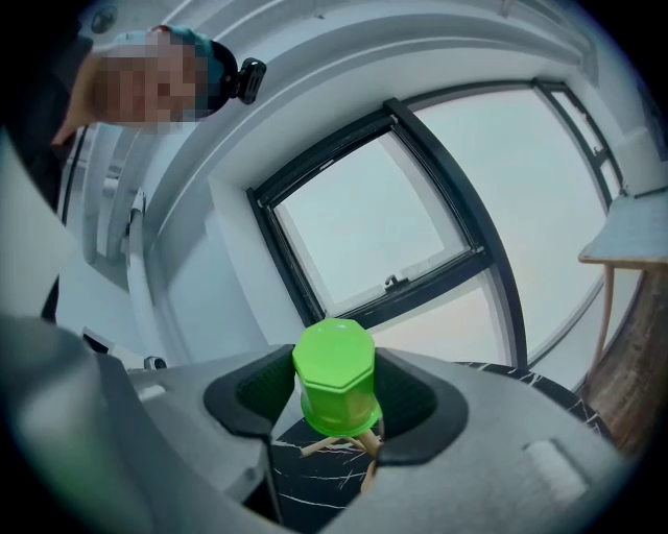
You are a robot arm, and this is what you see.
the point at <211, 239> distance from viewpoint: 53.4 cm
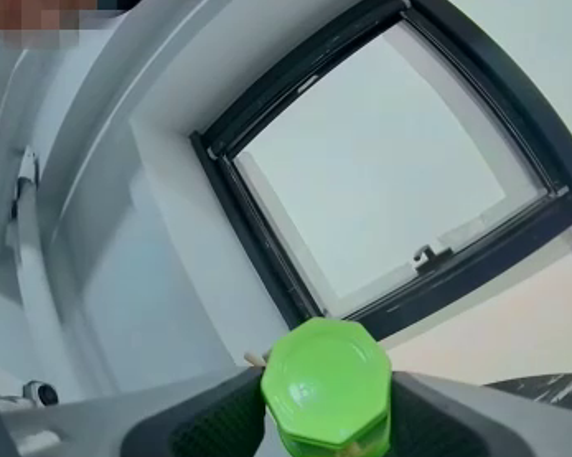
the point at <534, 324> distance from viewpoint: 46.8 cm
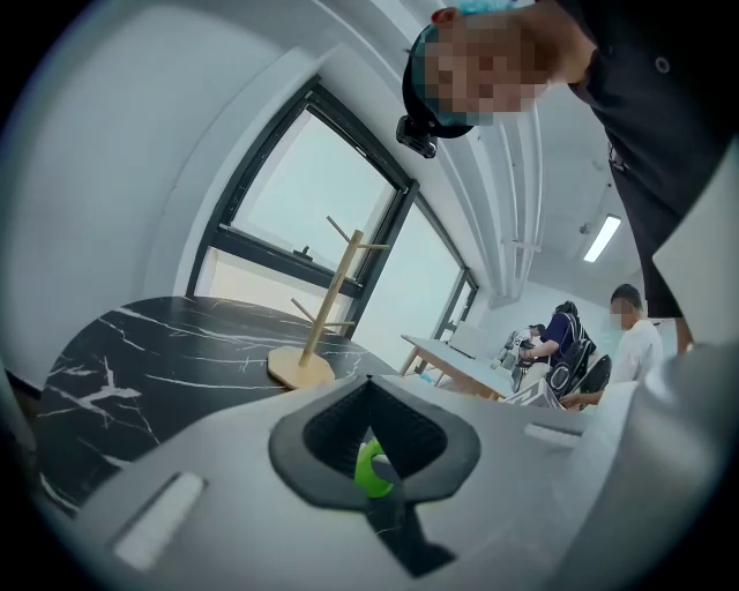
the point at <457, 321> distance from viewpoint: 291.0 cm
